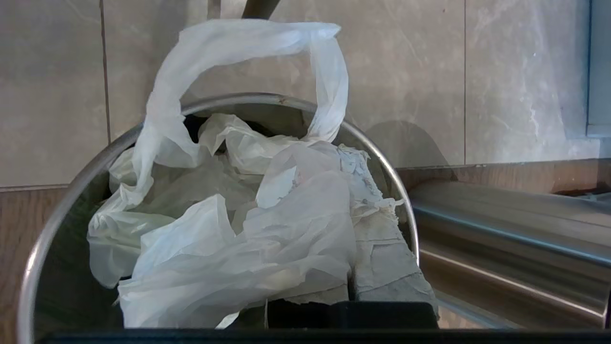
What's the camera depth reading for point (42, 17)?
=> 35.7 cm.
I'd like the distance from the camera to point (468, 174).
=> 64.7 cm.
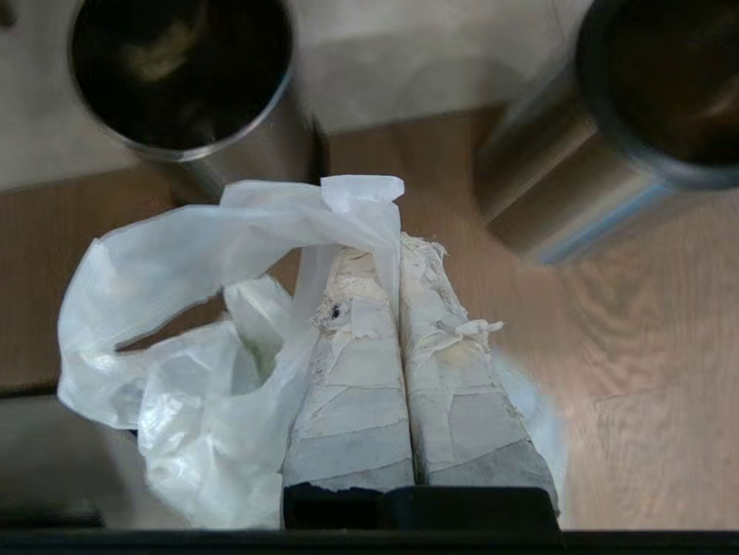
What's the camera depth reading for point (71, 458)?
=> 40.3 cm.
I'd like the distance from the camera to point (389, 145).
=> 72.7 cm.
